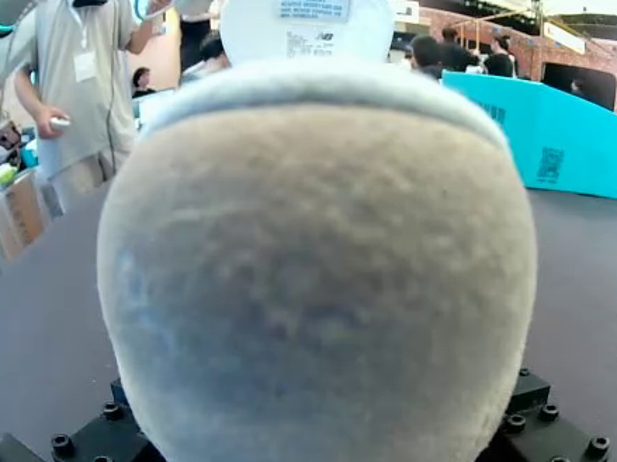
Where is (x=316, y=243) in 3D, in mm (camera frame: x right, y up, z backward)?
(1, -2, -36)

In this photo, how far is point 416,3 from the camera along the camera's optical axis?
4607 millimetres

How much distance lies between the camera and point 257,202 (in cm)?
3.7

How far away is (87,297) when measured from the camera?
0.18 metres

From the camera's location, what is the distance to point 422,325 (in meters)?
0.04

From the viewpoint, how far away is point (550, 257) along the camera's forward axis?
18.3cm

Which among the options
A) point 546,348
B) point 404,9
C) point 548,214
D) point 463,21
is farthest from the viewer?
point 404,9

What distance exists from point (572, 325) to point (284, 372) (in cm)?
19.4

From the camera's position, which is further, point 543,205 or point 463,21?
point 463,21

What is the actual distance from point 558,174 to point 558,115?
8.3 centimetres

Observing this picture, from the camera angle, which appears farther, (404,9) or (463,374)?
(404,9)

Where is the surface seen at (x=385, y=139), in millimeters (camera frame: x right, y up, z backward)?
(10, 13, -38)

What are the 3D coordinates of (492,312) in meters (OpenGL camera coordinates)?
(0.027, -0.012, -0.037)

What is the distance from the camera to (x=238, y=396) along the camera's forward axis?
0.04 meters

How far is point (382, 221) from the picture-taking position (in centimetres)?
3.6

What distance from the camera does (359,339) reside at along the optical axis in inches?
1.39

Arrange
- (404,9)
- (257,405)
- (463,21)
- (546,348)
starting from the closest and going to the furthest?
1. (257,405)
2. (546,348)
3. (463,21)
4. (404,9)

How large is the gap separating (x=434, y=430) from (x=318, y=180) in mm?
43

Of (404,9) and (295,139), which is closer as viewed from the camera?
(295,139)

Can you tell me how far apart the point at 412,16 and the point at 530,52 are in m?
2.62

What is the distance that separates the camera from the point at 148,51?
2873mm

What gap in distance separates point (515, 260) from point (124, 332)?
0.07 m

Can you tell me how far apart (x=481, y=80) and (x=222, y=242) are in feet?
1.71
